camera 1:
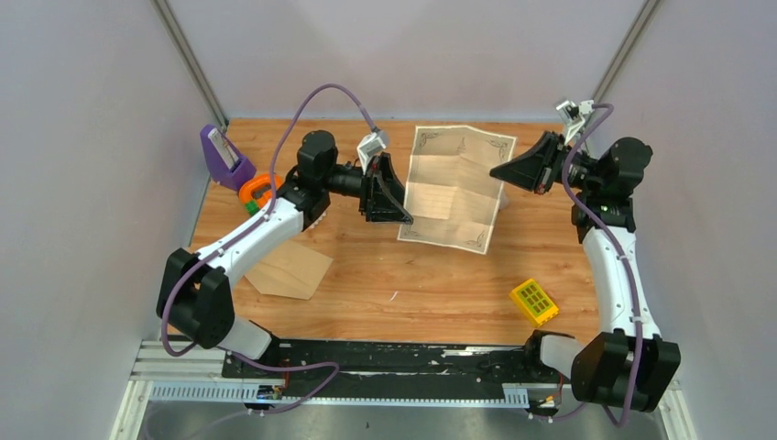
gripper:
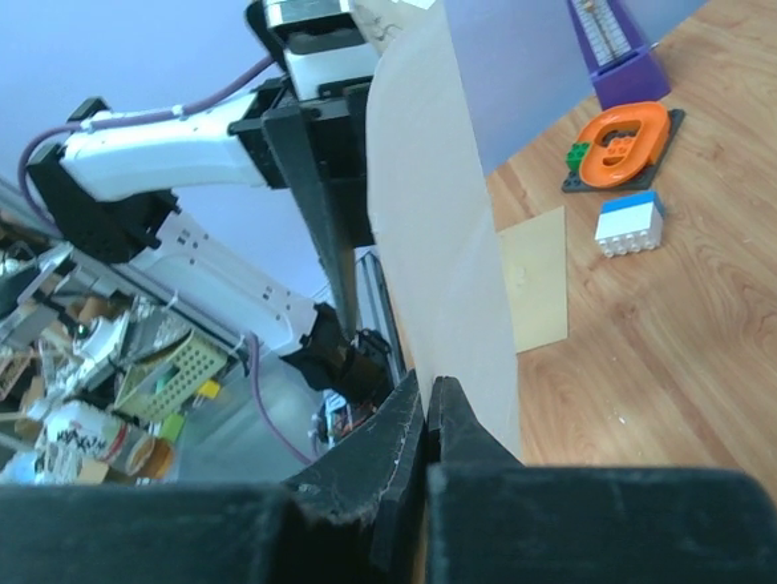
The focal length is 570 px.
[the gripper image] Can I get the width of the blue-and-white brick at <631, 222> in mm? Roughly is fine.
approx. 71 mm
